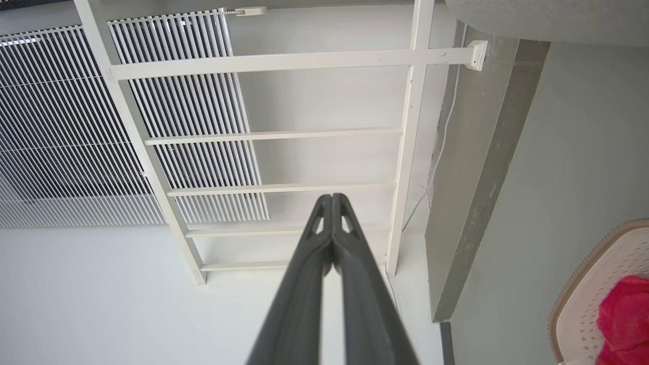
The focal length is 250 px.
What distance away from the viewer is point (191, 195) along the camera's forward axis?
98.2 centimetres

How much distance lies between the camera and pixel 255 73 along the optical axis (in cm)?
90.8

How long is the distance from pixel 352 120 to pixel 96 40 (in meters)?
0.824

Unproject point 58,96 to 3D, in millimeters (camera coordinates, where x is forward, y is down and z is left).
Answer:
(825, -304, 939)

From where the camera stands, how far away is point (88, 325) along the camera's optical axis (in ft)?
3.543

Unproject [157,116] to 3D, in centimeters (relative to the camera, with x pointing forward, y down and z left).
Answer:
(79.7, -21.4, 54.4)

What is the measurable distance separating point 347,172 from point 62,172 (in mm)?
1238

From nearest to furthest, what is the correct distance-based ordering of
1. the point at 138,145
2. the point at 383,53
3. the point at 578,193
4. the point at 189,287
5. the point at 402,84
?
the point at 578,193 → the point at 383,53 → the point at 138,145 → the point at 402,84 → the point at 189,287

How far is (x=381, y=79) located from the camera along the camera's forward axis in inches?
36.28

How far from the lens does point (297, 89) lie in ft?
3.104

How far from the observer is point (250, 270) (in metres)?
1.117

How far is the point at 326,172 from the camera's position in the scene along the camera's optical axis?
1.123 metres

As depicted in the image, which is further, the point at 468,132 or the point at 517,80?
the point at 468,132

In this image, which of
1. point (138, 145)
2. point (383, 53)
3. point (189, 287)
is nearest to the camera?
point (383, 53)

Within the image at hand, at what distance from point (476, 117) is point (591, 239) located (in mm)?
387

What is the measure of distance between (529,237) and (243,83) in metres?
1.016

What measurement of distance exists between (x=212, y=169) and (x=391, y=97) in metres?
0.726

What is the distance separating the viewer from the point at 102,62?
653 mm

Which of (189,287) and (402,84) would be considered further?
(189,287)

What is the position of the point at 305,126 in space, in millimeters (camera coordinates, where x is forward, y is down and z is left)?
(1018, -227, 73)

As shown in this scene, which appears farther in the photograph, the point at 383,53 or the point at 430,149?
the point at 430,149

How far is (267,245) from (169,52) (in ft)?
2.657

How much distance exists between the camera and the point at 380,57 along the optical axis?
65.7 centimetres
